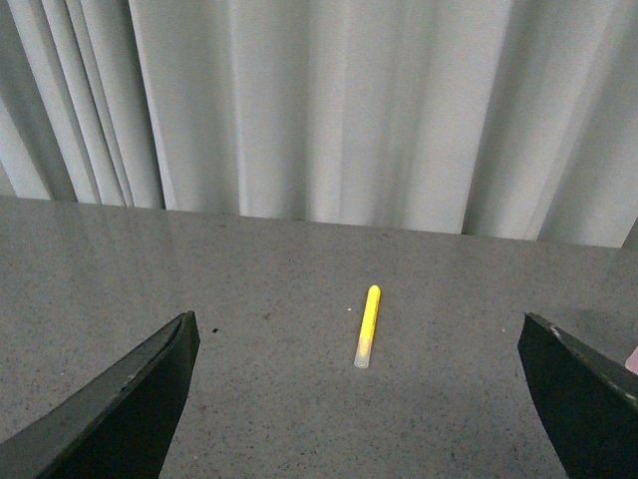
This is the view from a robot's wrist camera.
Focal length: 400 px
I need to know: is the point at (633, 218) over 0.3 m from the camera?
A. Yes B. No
A
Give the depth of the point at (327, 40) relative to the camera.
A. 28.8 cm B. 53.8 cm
B
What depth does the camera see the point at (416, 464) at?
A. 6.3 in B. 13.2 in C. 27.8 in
B
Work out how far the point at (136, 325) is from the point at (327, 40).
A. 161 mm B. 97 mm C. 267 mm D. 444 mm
D
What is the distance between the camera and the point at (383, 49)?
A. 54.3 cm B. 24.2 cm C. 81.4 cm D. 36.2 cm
A
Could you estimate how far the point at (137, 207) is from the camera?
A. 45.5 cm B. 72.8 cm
B
